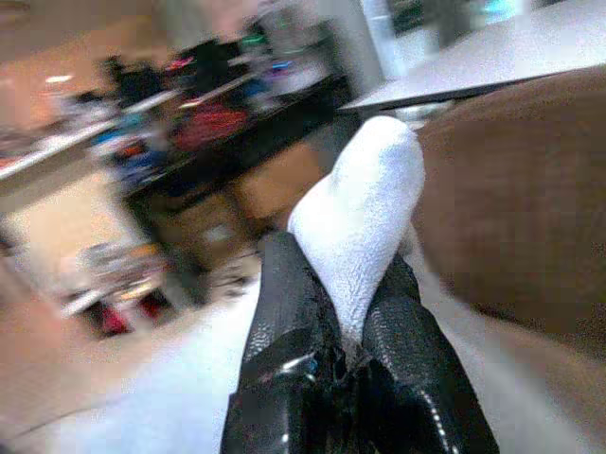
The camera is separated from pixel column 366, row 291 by 0.067 m.
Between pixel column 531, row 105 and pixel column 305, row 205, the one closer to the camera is pixel column 305, row 205.
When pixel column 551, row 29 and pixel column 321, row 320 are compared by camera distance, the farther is pixel column 551, row 29.
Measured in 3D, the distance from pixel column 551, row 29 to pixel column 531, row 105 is 0.469 m.
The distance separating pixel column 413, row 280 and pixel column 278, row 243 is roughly 0.028 m.
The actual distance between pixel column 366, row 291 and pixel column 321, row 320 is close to 0.010 m.
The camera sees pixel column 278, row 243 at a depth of 0.082 m.
